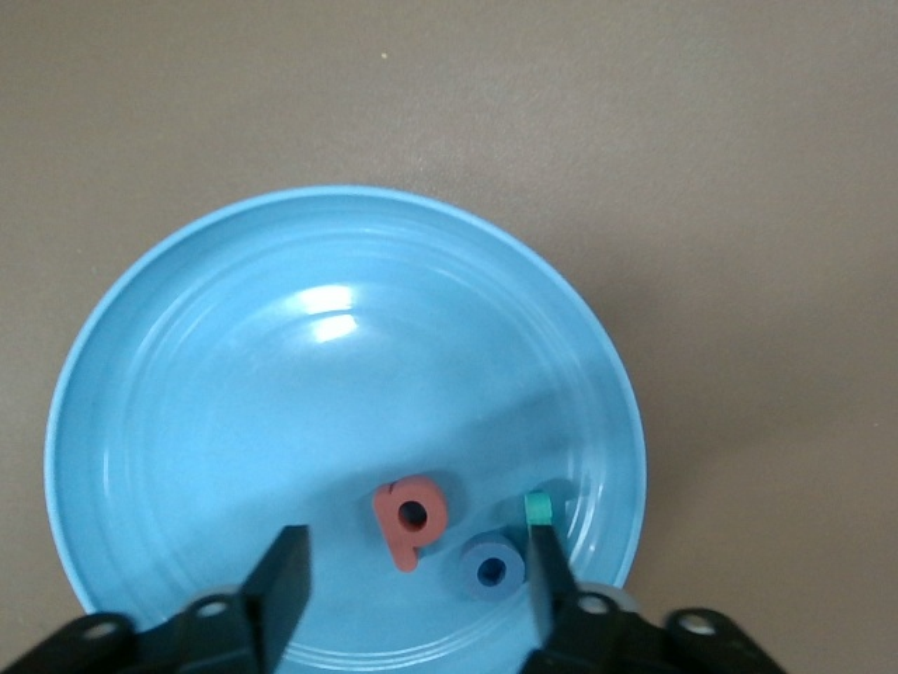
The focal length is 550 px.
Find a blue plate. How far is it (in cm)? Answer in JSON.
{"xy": [170, 365], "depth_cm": 19.0}
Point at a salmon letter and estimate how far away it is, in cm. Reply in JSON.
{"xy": [410, 518], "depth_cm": 19.8}
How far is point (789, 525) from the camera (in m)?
0.212
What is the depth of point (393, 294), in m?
0.191
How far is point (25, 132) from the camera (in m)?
0.190
